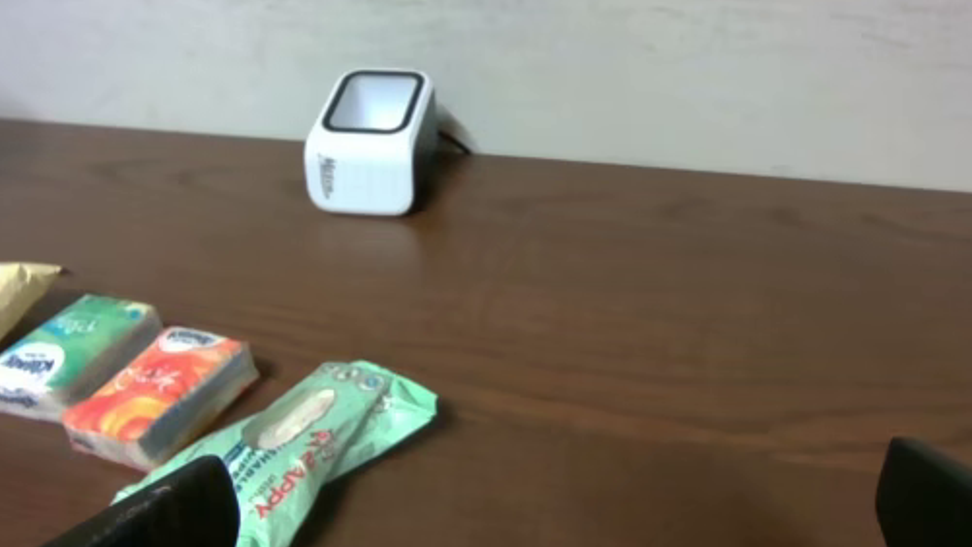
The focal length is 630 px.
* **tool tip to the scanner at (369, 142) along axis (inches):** 15.9
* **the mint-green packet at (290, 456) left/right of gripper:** left
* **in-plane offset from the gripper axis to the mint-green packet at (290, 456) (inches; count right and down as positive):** -4.2, 4.2
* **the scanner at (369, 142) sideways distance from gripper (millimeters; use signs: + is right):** -136
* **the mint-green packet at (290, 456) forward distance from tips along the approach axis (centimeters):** 13.5
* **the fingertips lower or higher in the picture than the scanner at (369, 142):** lower
